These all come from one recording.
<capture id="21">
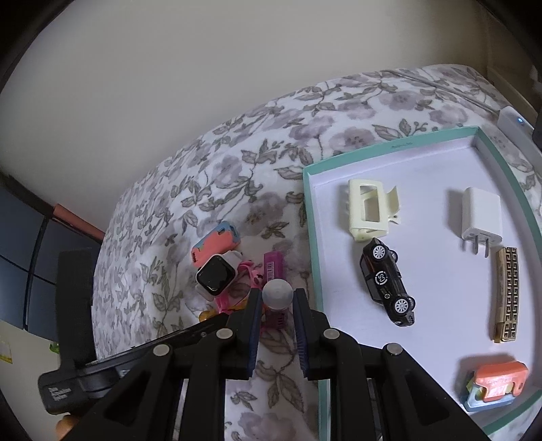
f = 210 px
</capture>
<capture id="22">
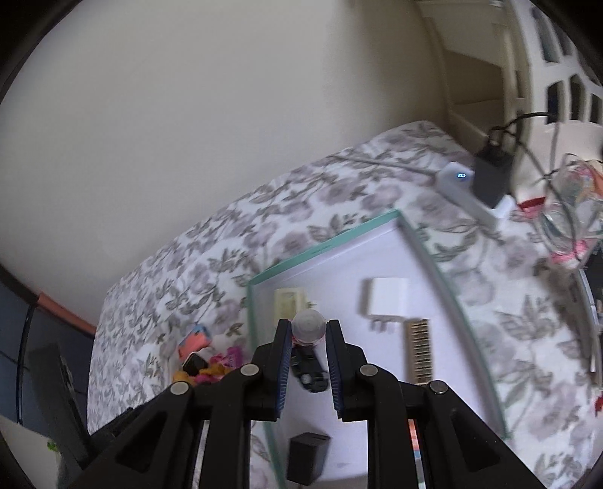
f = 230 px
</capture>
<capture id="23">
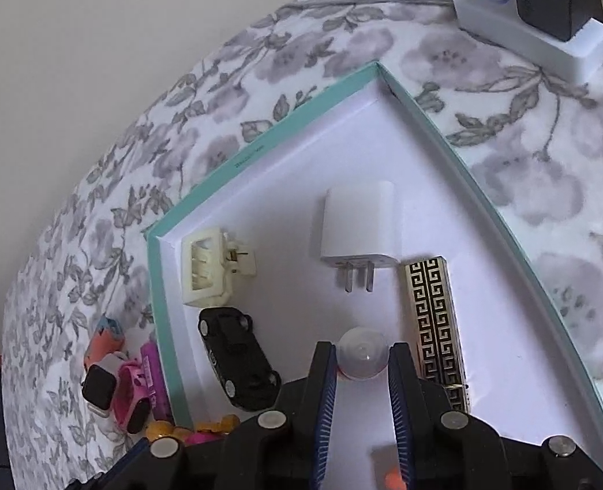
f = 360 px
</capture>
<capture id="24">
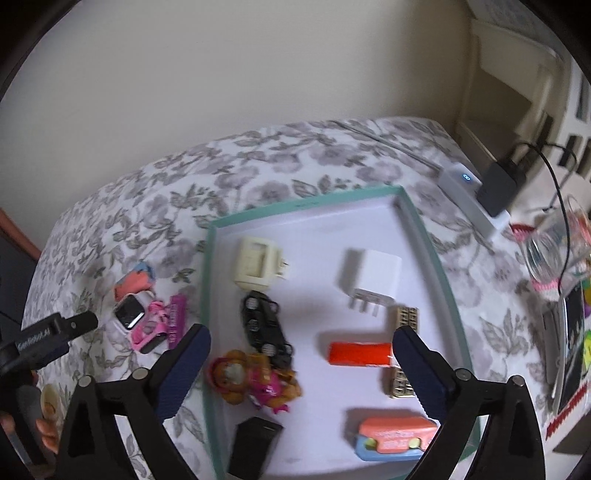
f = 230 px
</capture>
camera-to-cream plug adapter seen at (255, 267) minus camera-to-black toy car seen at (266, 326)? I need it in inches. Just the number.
1.3

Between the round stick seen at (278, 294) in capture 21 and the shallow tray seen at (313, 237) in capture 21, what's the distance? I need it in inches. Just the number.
3.1

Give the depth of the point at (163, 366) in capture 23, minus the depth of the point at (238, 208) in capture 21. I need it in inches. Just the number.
-2.2

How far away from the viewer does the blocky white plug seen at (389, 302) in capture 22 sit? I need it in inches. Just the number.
8.7

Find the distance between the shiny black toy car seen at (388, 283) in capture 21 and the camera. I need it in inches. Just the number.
5.2

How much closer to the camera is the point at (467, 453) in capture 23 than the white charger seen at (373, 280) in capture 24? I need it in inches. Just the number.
5.2

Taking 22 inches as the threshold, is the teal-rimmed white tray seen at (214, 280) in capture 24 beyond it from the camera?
no

